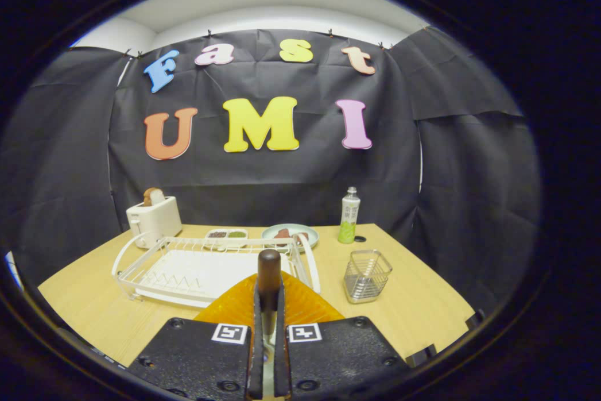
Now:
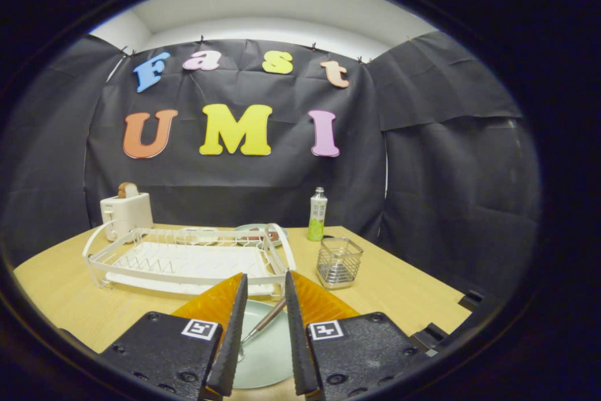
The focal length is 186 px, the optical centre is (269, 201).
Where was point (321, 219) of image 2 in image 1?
[353, 221]
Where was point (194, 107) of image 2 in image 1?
[213, 103]
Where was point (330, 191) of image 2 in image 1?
[363, 186]
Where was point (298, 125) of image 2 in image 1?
[326, 116]
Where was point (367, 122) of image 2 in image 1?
[397, 110]
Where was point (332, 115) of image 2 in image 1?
[361, 104]
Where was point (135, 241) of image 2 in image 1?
[164, 247]
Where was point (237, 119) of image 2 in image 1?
[260, 114]
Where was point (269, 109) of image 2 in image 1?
[293, 101]
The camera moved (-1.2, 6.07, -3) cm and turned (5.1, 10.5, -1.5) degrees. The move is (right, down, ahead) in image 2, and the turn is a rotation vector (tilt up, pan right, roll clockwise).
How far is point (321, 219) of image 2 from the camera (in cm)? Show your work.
Match in image 1: (353, 221)
Lens distortion: too large to triangulate
Estimated depth ≈ 63.4 cm
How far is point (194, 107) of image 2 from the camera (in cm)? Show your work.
Match in image 1: (213, 103)
Lens distortion: too large to triangulate
Estimated depth ≈ 75.9 cm
